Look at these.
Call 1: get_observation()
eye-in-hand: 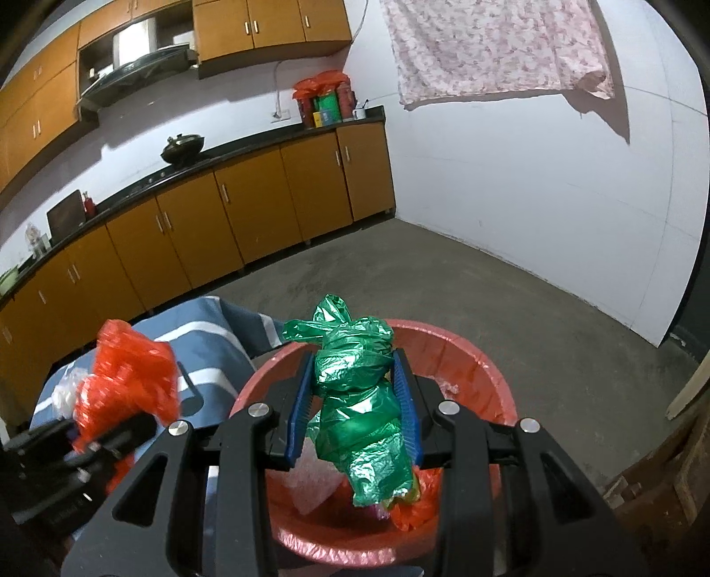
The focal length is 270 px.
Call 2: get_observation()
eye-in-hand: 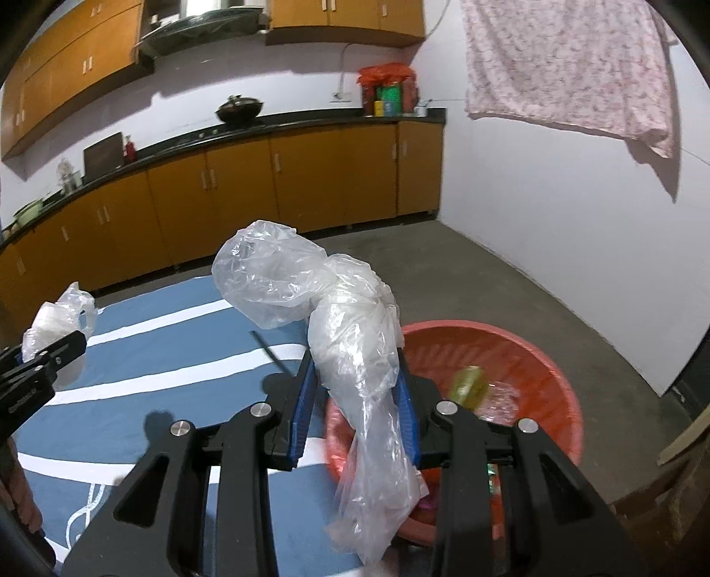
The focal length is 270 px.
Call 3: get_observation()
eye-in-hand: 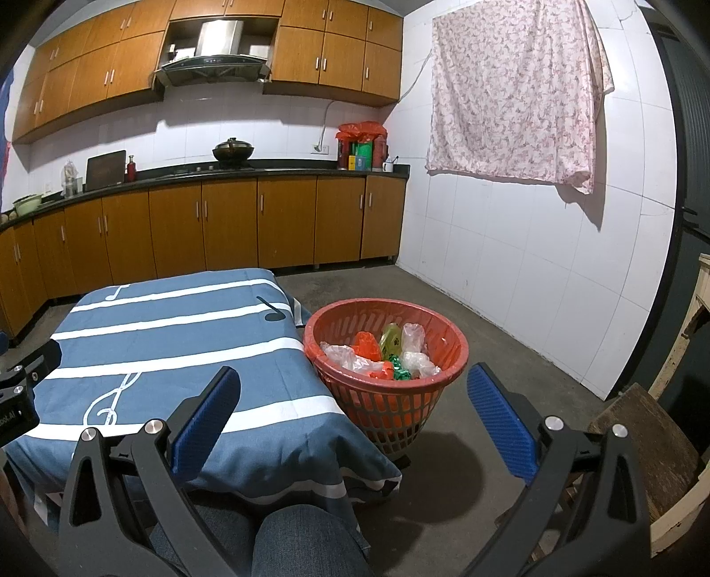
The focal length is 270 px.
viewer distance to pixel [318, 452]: 25.1 cm
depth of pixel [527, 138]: 104.0 cm
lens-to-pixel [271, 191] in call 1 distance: 150.4 cm
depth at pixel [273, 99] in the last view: 182.0 cm
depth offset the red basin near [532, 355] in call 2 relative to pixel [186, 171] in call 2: -92.4 cm
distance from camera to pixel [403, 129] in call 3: 196.8 cm
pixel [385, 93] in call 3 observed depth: 185.0 cm
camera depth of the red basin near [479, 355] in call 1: 25.8 cm
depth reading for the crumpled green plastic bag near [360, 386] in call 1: 10.3 cm
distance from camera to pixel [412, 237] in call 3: 210.6 cm
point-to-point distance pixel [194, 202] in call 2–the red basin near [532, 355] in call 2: 164.3 cm
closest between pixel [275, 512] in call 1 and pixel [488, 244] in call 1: Pixel [275, 512] in call 1
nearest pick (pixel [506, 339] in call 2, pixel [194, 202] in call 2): Pixel [506, 339] in call 2
